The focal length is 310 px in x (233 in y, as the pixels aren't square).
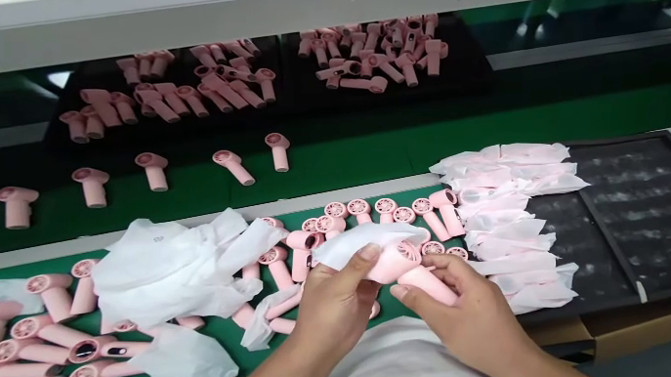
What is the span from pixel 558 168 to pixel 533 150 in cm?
7.0

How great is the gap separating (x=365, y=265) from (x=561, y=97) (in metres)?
0.795

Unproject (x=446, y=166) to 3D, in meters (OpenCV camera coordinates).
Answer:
(0.225, -0.060, 0.600)

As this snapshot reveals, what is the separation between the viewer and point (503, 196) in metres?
0.542

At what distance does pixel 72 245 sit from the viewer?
83.5 cm

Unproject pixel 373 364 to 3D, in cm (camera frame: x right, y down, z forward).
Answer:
(3.7, 22.1, 30.4)

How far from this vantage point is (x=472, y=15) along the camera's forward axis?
0.837 meters

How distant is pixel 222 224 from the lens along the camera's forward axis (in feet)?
2.210

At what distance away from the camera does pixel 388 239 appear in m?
0.289

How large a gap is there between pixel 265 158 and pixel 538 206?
0.611m

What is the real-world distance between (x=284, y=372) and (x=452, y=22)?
109.2cm

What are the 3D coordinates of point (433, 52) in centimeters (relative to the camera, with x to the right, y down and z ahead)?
(24.9, -47.3, 74.2)

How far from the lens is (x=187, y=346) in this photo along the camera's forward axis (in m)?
0.607

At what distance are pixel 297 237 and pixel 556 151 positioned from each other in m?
0.574

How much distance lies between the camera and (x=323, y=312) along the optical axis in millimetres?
276

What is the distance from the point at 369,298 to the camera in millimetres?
326

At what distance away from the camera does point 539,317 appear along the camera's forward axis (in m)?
0.473

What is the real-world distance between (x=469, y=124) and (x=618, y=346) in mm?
955
